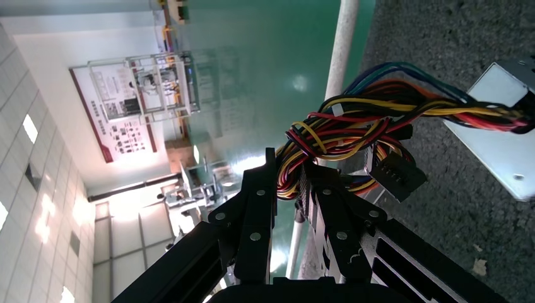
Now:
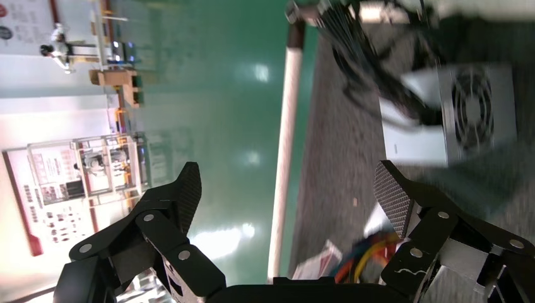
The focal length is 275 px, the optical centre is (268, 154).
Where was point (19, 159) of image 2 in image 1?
[83, 76]
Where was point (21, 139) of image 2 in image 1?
[81, 56]
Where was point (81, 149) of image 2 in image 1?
[134, 68]
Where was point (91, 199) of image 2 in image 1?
[147, 116]
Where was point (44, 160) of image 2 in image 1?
[104, 78]
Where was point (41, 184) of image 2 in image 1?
[104, 100]
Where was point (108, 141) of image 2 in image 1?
[158, 60]
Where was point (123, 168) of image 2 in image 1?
[172, 88]
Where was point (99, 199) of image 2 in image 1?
[154, 116]
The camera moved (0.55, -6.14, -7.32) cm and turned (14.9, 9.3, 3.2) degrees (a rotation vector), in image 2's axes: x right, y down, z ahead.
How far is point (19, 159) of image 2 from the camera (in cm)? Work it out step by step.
Same point in image 1: (83, 76)
Lens distortion: small
Corrected for the turn = (83, 76) rotated by (-14.9, -9.3, -3.2) degrees = (16, 157)
Shift in x = 16 - 19 = -3 px, too small to triangulate
Depth: about 588.6 cm
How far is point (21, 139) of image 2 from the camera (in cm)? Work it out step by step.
Same point in image 1: (81, 56)
Lens distortion: small
Corrected for the turn = (81, 56) rotated by (-14.9, -9.3, -3.2) degrees = (17, 136)
Shift in x = 17 - 21 = -4 px, too small to triangulate
Depth: about 580.9 cm
